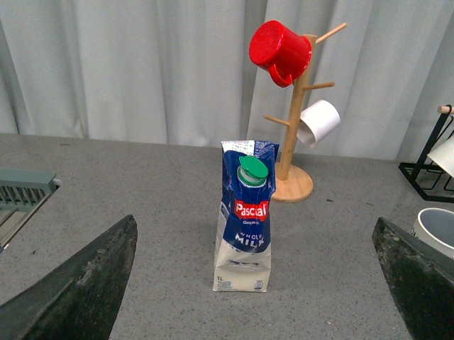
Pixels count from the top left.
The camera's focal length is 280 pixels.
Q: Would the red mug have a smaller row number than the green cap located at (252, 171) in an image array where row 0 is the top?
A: Yes.
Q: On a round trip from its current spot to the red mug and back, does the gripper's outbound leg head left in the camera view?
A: No.
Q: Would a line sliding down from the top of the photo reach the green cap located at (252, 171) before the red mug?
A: No.
